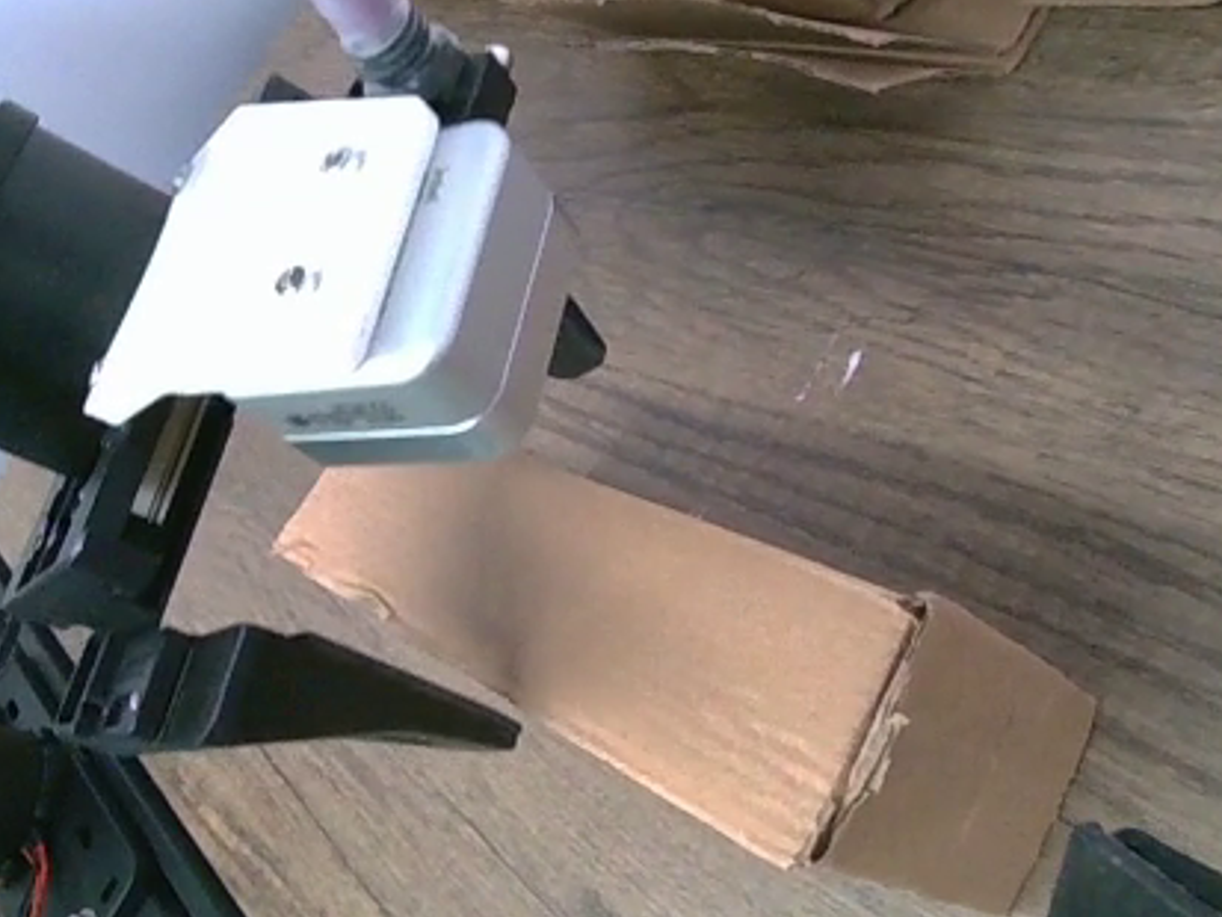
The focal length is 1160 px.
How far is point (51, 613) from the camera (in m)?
0.212
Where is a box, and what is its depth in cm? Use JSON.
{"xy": [841, 723], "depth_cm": 19.8}
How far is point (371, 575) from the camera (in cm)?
29.0
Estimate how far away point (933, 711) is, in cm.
20.4
